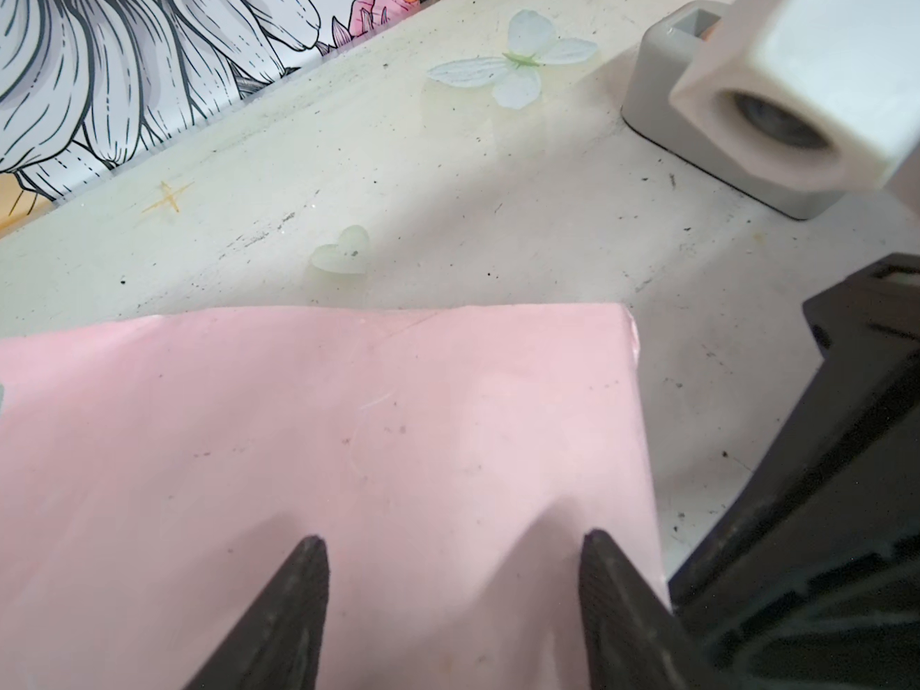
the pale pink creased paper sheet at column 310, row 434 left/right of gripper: left
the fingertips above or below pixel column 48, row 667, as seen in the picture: above
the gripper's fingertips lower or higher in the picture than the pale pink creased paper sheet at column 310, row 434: lower
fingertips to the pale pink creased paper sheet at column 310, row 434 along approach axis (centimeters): 3.1
